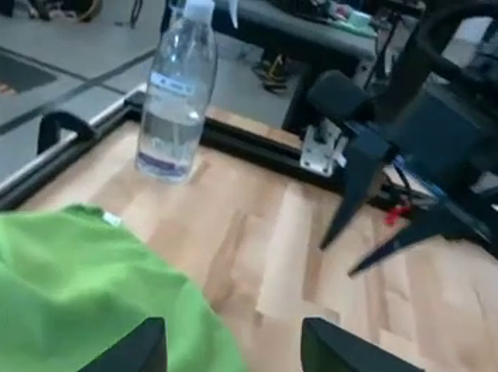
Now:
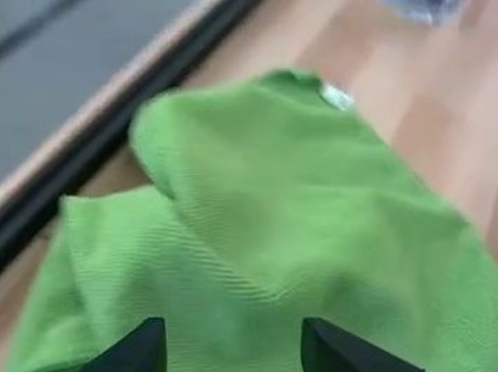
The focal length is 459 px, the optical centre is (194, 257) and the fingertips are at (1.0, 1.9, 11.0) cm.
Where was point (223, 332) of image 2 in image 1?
[34, 336]
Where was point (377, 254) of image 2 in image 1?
[131, 292]
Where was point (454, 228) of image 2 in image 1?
[181, 282]
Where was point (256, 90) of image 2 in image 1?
[59, 215]
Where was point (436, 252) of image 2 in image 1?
[169, 294]
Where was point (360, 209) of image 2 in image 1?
[122, 271]
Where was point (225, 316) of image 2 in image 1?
[35, 324]
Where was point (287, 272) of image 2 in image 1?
[76, 303]
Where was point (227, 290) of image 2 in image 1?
[36, 307]
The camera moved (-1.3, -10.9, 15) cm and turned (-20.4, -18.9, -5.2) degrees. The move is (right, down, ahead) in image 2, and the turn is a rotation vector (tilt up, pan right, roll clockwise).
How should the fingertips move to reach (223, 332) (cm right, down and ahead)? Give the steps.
Same point in image 1: (34, 336)
Lens distortion: small
With the camera's turn undone = (34, 336) rotated by (20.4, 18.9, 5.2) degrees = (193, 162)
Parallax in y = 162 - 332 = -170 px
Pixels from centre = 162 - 257 = -95 px
Depth = (focal length × move down - pixels from centre × move ahead) / parallax = (459 × (-10.9) - (-95) × 15) / (-170) = (-5003.1 - (-1425)) / (-170) = -3578.1 / (-170) = 21.0 cm
Right of the camera = (x - centre x) × depth / focal length = (223 - 194) × 21.0 / 459 = 1.3 cm
Down from the camera = (y - centre y) × depth / focal length = (332 - 257) × 21.0 / 459 = 3.4 cm
Offset = (right, down, depth) - fingertips = (1.3, 3.4, 21.0) - (1.0, 1.9, 11.0) = (0.3, 1.5, 10.0) cm
Is that point where the fingertips would close? no
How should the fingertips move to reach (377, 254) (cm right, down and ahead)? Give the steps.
Same point in image 1: (131, 292)
Lens distortion: small
With the camera's turn undone = (131, 292) rotated by (20.4, 18.9, 5.2) degrees = (291, 124)
Parallax in y = 124 - 254 = -130 px
Pixels from centre = 124 - 257 = -133 px
Depth = (focal length × move down - pixels from centre × move ahead) / parallax = (459 × (-10.9) - (-133) × 15) / (-130) = (-5003.1 - (-1995)) / (-130) = -3008.1 / (-130) = 23.1 cm
Right of the camera = (x - centre x) × depth / focal length = (377 - 194) × 23.1 / 459 = 9.2 cm
Down from the camera = (y - centre y) × depth / focal length = (254 - 257) × 23.1 / 459 = -0.2 cm
Offset = (right, down, depth) - fingertips = (9.2, -0.2, 23.1) - (1.0, 1.9, 11.0) = (8.2, -2.1, 12.1) cm
Is that point where the fingertips would close? no
